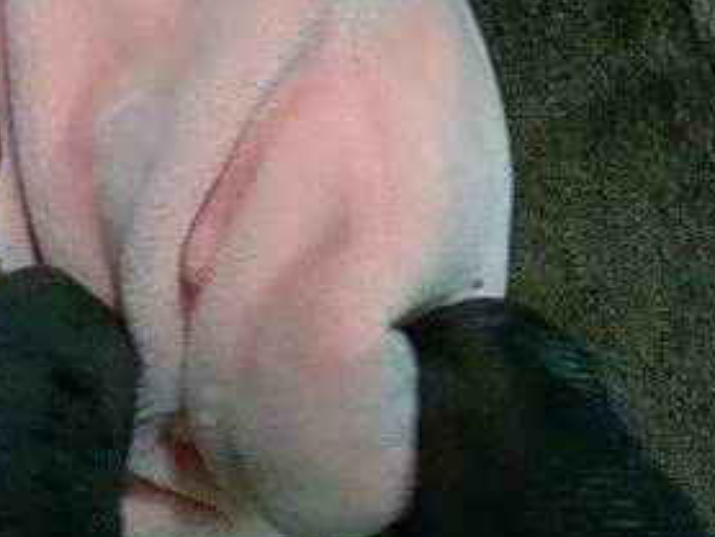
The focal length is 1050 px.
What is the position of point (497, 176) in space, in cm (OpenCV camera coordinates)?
(1.4, -0.9, 10.9)

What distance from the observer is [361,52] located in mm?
91

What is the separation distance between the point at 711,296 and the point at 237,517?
0.236 ft

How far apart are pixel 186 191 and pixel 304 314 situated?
1.4 centimetres

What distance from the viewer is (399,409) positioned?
0.275ft

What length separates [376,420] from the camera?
0.08 meters

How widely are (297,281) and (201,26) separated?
0.02 metres

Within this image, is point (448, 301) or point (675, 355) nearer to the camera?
point (448, 301)

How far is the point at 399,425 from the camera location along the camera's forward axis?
0.275 feet

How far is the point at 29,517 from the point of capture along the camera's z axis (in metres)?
0.06

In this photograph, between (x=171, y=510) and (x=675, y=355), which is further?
(x=675, y=355)

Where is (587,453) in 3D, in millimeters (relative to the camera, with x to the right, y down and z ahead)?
(15, 12, 74)

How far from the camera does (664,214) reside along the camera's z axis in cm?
14.6

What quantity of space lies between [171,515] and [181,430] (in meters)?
0.02

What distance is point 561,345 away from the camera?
86 millimetres

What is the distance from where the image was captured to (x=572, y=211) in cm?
15.7

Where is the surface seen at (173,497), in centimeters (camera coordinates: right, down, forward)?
(-1.9, 2.4, 10.9)

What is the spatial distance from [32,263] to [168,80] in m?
0.02

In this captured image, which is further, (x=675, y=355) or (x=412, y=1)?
(x=675, y=355)

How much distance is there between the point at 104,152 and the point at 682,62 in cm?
8.3

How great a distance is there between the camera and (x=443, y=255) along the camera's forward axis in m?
0.09
